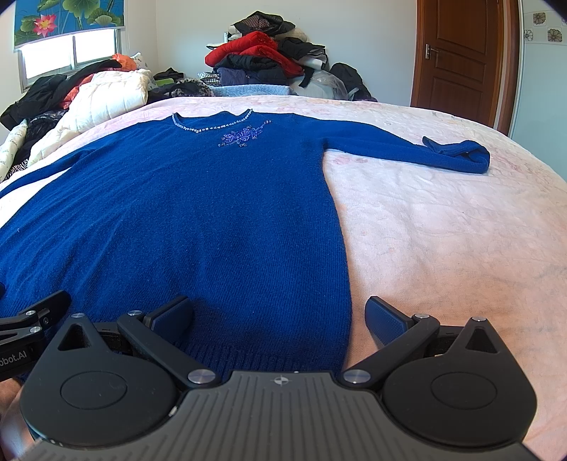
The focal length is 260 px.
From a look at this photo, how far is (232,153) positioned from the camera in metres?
0.30

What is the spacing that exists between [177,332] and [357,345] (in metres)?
0.09

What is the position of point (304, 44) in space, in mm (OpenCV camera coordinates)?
(172, -1390, 1527)

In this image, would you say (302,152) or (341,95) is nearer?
(302,152)

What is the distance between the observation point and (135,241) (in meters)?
0.18

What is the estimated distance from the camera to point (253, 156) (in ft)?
0.97

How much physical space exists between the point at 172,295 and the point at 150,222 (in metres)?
0.08

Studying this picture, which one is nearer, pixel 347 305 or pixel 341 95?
pixel 347 305

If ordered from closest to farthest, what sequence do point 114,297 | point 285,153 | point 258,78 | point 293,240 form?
1. point 114,297
2. point 293,240
3. point 285,153
4. point 258,78

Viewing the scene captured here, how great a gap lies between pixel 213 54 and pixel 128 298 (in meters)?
2.00

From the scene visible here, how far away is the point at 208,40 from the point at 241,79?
108.5cm

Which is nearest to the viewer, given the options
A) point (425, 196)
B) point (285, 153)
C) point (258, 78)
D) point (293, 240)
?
point (293, 240)

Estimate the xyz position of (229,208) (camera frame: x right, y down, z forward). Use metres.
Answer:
(-0.041, -0.023, 0.209)

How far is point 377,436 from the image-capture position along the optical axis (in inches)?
1.45

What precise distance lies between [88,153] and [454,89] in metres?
2.43

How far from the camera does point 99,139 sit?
1.446 ft

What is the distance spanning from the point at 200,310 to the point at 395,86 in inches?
91.39

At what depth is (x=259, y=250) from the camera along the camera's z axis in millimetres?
173

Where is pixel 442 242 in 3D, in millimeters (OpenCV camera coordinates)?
(131, 5, 185)

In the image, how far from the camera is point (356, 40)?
1636 millimetres

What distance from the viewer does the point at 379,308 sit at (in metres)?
0.11

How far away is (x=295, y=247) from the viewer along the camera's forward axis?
17.3cm

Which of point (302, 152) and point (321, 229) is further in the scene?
point (302, 152)
